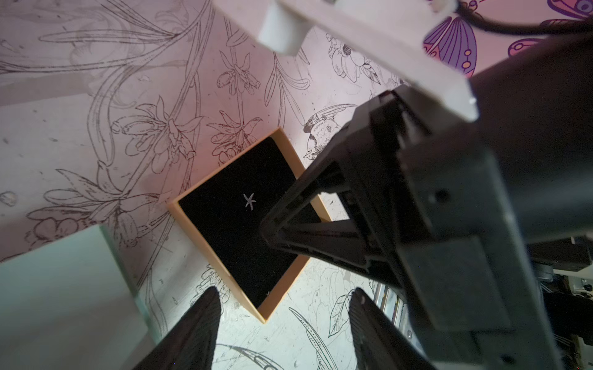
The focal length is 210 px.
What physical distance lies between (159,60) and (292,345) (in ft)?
0.743

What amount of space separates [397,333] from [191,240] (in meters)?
0.120

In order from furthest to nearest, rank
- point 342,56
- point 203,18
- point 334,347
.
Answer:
1. point 342,56
2. point 334,347
3. point 203,18

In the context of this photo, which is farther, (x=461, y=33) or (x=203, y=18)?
(x=461, y=33)

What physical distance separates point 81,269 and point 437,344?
0.126 metres

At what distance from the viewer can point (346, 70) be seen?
0.898ft

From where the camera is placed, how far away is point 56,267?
7.7cm

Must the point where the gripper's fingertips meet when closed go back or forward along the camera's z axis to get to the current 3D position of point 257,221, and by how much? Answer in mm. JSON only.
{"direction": "forward", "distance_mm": 52}

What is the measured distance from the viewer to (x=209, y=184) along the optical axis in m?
0.128

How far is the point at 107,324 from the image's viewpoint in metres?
0.084

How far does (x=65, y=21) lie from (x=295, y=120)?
0.163m

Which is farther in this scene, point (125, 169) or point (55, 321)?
point (125, 169)

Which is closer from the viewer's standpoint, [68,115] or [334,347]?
[68,115]

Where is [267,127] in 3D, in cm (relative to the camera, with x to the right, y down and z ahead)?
(-1.7, -4.6, 18.6)

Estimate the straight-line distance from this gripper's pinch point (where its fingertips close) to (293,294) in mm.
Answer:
94

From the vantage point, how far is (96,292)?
83mm

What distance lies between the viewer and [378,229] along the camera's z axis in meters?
0.079

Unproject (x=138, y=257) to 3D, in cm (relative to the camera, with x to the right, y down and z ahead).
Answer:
(-8.5, 4.1, 12.0)

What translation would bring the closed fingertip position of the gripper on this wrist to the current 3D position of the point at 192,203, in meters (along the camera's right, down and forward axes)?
(-0.055, -0.039, 0.026)

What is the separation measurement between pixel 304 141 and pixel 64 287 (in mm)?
184

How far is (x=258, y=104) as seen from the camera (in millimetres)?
184

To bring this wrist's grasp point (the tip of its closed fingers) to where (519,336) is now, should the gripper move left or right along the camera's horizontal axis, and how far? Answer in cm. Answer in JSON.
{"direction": "right", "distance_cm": 5.4}

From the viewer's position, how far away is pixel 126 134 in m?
0.124

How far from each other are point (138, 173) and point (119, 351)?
8.3 centimetres

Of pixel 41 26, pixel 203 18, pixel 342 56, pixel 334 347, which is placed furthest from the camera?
pixel 342 56

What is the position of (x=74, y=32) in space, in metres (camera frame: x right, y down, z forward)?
(-0.119, -0.079, 0.116)

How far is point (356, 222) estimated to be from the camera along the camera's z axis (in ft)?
0.299
